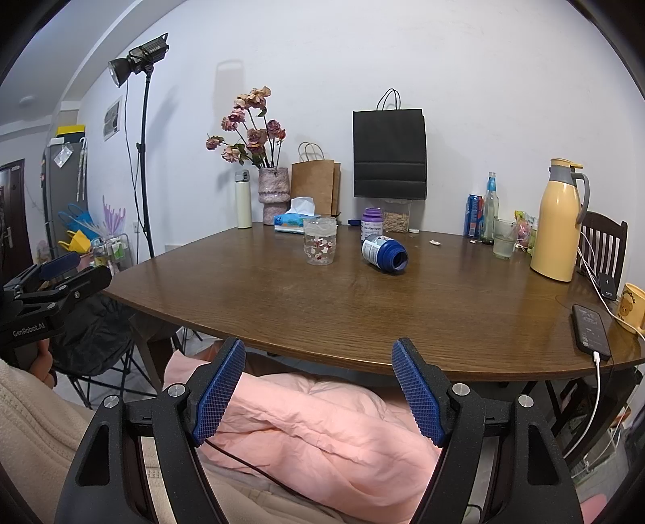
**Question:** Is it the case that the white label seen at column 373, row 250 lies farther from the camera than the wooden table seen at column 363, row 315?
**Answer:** Yes.

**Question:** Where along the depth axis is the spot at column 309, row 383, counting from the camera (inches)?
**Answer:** 11.3

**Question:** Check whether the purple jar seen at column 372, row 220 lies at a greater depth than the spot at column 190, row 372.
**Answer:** Yes.

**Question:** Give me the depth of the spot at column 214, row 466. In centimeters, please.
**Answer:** 21.1

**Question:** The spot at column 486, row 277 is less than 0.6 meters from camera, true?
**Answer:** Yes.

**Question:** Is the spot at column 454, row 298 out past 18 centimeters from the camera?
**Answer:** Yes.

